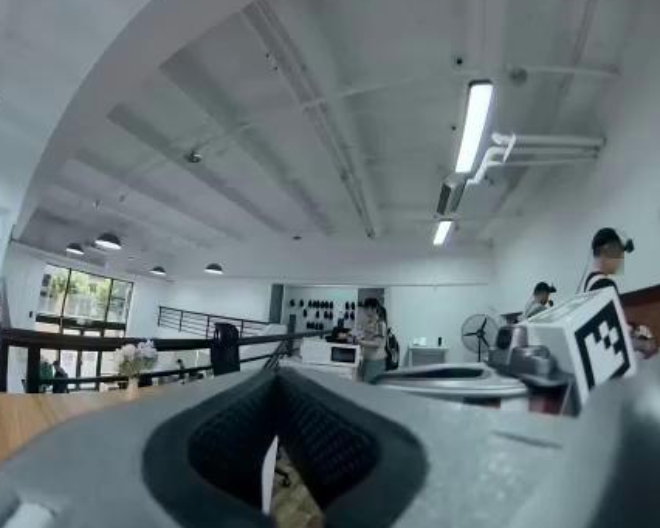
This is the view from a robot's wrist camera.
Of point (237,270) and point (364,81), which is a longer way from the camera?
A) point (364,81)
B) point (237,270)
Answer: B) point (237,270)
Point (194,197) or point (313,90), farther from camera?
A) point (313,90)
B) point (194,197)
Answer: B) point (194,197)
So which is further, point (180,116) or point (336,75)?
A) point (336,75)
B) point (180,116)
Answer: B) point (180,116)
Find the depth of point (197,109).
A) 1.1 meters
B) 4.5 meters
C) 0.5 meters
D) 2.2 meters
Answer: D) 2.2 meters
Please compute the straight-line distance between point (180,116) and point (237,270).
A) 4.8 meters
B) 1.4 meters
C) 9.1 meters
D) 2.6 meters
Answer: A) 4.8 meters
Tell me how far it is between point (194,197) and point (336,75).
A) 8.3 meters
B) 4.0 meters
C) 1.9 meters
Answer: B) 4.0 meters
